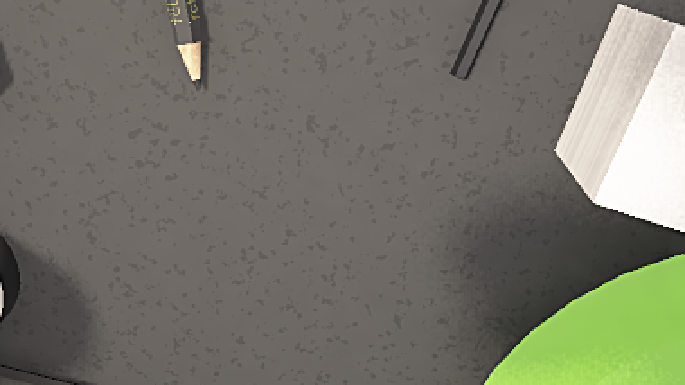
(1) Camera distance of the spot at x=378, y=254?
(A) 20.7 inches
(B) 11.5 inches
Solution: B
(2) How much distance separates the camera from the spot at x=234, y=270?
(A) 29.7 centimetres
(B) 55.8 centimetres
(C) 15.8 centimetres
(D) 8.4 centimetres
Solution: A
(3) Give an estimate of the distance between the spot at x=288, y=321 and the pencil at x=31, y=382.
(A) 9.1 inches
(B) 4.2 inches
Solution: B
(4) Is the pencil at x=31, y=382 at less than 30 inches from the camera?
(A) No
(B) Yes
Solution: B
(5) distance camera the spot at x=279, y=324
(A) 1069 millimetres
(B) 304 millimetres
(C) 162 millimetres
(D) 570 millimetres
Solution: B
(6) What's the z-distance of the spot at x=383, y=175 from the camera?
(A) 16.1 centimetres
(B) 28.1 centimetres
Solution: B
